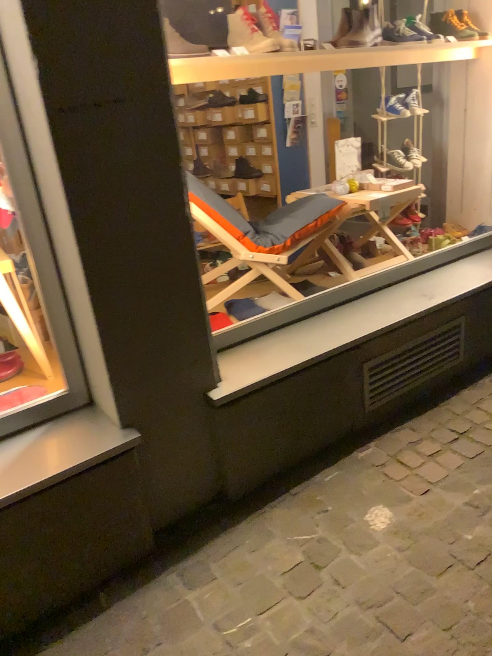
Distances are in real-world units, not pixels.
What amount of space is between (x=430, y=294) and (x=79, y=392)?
1.52m

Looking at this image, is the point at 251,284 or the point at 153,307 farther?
the point at 251,284

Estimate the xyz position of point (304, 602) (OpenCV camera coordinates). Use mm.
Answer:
(168, 786, 1515)

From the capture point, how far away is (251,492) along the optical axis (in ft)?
6.34

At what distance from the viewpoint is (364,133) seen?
142 inches

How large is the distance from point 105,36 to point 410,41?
1.83 m

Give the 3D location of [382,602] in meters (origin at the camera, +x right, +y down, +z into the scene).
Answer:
(0.38, 0.77, 1.49)

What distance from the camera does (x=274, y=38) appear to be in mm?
2209

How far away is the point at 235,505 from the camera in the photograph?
1890 millimetres

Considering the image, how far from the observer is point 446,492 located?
6.03ft

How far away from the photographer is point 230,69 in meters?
2.14

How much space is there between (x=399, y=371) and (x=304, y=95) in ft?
7.71

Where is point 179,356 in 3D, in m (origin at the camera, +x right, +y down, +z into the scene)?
(-0.21, 0.11, 1.70)

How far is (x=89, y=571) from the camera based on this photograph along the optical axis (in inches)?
64.4

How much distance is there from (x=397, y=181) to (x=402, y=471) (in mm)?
1359

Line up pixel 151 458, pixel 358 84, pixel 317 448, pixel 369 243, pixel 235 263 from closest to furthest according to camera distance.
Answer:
pixel 151 458
pixel 317 448
pixel 235 263
pixel 369 243
pixel 358 84

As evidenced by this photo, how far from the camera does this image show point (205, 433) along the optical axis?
183 cm

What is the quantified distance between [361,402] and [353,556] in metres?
0.68

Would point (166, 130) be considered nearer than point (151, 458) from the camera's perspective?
Yes

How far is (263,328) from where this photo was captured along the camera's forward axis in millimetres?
2111

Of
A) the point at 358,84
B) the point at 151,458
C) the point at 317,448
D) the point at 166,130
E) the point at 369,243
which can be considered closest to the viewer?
the point at 166,130

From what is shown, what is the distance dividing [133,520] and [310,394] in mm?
753

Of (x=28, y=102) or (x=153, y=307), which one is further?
(x=153, y=307)
